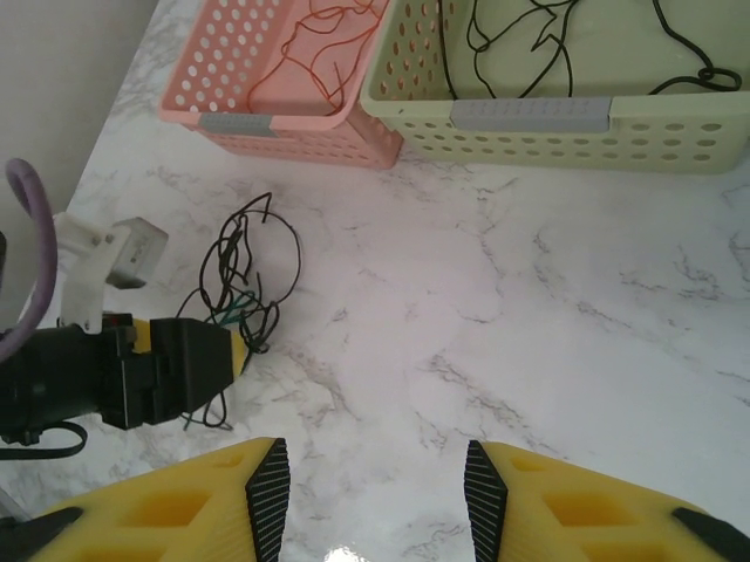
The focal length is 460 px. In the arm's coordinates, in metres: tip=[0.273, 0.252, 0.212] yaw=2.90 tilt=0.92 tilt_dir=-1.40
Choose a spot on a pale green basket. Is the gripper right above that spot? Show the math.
Pale green basket: pixel (683, 131)
Where the gripper would land: (543, 461)
Error right in the image ≈ 0.094 m
Error up in the image ≈ 0.150 m
Image right, in the arm's axes = (cos(yaw), sin(yaw)) = (cos(2.90), sin(2.90)) = (-0.971, 0.239)
Image up, in the arm's axes = (-sin(yaw), cos(yaw)) = (-0.239, -0.971)
Move = error right · image right + error up · image up = 0.094 · (-0.971, 0.239) + 0.150 · (-0.239, -0.971) = (-0.127, -0.123) m
Target = tip + move = (0.273, 0.252) + (-0.127, -0.123) = (0.146, 0.129) m
Length of the move = √((-0.127)² + (-0.123)²) = 0.177 m
Lined up (within 0.02 m)? 0.177 ≥ 0.02, so no
